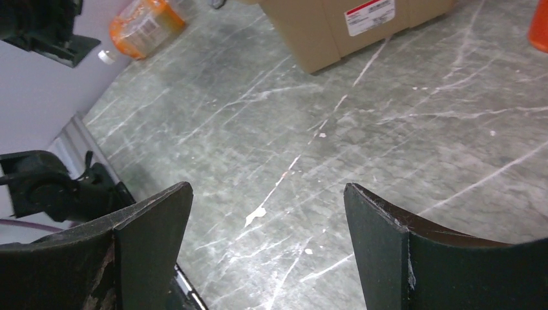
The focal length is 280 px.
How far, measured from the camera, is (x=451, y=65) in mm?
323

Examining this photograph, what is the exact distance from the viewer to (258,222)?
0.352 metres

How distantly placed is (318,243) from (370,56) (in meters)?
0.250

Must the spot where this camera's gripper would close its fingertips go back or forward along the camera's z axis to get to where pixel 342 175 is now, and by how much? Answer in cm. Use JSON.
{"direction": "forward", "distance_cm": 18.0}

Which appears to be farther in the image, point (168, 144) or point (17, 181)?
point (168, 144)

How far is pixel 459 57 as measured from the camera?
12.69 inches

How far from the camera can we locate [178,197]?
0.425 feet

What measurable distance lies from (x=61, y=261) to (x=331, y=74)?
37.3cm

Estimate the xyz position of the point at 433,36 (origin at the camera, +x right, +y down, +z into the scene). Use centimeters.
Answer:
(19.2, -14.6, 34.5)

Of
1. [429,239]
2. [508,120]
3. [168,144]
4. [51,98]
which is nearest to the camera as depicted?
[429,239]

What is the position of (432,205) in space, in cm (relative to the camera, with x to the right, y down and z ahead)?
(15.3, 5.2, 27.9)

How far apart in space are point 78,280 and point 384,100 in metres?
0.341

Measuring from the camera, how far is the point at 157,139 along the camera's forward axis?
49.4cm

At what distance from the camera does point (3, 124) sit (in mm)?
563

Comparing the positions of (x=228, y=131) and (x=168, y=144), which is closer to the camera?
(x=228, y=131)

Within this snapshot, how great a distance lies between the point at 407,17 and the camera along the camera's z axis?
0.334 metres

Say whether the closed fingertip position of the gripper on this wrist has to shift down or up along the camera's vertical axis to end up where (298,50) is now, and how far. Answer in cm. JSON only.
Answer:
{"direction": "up", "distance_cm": 14.7}

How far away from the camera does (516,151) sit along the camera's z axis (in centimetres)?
26.6

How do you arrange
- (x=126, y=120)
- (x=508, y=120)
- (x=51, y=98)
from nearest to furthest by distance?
(x=508, y=120), (x=126, y=120), (x=51, y=98)

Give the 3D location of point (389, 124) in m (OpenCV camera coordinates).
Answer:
(0.130, -0.034, 0.327)

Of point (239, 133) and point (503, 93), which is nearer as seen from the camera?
point (503, 93)

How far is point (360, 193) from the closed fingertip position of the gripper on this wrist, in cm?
4.9

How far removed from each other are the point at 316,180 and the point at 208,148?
0.185 meters

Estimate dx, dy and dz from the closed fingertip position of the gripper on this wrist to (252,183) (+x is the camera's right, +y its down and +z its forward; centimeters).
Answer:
(-3.0, 2.1, 22.8)

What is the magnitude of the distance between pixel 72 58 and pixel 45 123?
1.049 feet

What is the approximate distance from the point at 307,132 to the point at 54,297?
32.7 cm

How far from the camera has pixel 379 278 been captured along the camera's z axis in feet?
0.326
